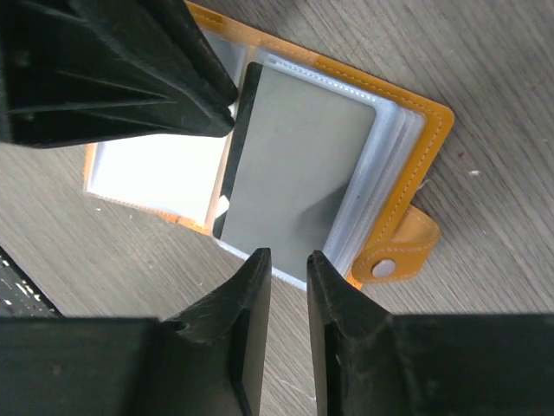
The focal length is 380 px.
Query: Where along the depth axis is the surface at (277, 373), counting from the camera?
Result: 23.0 centimetres
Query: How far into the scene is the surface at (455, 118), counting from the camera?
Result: 14.0 centimetres
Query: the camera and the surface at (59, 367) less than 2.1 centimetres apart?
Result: nope
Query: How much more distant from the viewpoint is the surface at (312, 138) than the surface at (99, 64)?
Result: 3.4 centimetres
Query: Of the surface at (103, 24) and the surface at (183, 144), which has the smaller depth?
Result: the surface at (103, 24)
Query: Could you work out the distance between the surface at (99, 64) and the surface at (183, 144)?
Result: 6.3 centimetres
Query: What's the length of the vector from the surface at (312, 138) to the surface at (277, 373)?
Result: 15.4 centimetres
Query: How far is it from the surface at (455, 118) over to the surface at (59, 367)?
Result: 14.7 centimetres
